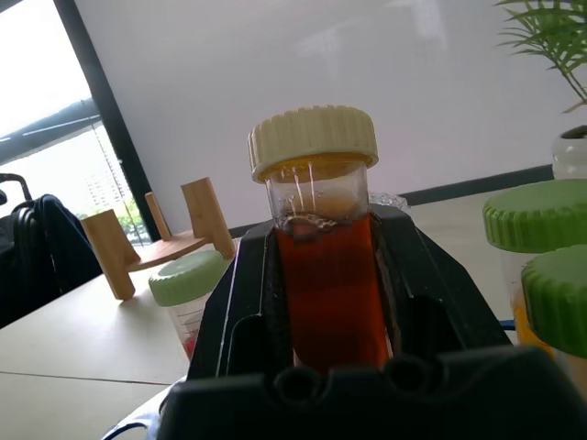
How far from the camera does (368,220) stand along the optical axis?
90 millimetres

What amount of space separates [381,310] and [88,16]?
43.09 inches

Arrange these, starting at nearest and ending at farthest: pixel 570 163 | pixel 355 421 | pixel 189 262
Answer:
pixel 355 421 → pixel 189 262 → pixel 570 163

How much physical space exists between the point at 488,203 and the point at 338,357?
0.07 m

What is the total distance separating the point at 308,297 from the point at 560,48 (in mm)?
325

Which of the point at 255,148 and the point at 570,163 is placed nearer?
the point at 255,148

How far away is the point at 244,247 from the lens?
0.09 m

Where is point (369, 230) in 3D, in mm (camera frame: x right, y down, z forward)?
(20, 3, 89)

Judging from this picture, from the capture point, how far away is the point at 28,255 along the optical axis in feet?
2.97

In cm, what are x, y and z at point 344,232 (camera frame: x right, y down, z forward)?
(1.3, 0.3, 8.5)

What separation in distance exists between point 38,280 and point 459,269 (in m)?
1.10

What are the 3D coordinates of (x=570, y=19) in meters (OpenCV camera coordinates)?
(0.215, -0.153, 0.274)

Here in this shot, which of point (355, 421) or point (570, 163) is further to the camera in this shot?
point (570, 163)

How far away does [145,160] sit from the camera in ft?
3.04

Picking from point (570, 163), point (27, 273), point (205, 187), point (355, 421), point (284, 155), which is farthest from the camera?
point (27, 273)

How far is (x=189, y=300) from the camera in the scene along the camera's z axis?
0.16 m

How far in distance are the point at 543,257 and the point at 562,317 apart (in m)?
0.02

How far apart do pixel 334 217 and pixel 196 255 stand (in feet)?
0.35

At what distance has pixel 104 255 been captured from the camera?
543 millimetres

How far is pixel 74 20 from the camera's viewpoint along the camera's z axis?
3.009 feet

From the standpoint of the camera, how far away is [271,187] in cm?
8.9

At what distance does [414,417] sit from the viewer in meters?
0.05

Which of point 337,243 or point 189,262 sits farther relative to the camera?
point 189,262
